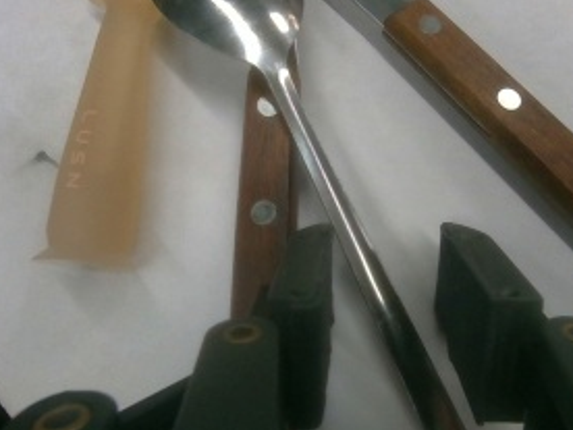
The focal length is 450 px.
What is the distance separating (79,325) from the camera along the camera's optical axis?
0.12 meters

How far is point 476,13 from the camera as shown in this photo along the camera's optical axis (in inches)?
4.72

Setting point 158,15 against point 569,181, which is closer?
point 569,181

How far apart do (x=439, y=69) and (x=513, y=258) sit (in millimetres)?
51

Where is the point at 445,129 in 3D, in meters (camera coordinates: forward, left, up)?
(0.115, -0.042, 0.022)

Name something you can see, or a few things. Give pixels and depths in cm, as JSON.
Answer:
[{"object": "knife", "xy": [538, 148], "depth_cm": 9.9}, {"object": "wood-handled utensil", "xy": [262, 177], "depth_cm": 10.9}, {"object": "pale orange stick", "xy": [100, 154], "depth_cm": 11.0}, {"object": "spoon", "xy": [322, 167], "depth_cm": 11.0}]

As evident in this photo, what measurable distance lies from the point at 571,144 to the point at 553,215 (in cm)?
1.8

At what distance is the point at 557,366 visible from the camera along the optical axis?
0.183 ft

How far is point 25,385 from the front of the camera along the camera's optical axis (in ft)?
0.39

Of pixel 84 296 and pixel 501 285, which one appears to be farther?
pixel 84 296

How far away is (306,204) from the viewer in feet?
0.38

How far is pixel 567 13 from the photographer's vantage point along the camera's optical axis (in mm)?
116

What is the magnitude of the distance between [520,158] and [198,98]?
85mm

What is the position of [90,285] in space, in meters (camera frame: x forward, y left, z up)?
(0.121, 0.049, -0.018)

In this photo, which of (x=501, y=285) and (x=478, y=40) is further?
(x=478, y=40)

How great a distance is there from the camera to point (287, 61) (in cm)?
10.6

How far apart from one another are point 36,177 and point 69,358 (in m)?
0.05

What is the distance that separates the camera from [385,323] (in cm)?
10.2
